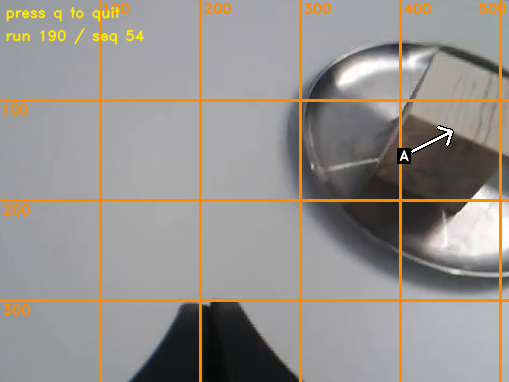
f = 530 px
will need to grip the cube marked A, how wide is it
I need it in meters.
0.080
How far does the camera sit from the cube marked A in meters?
0.401
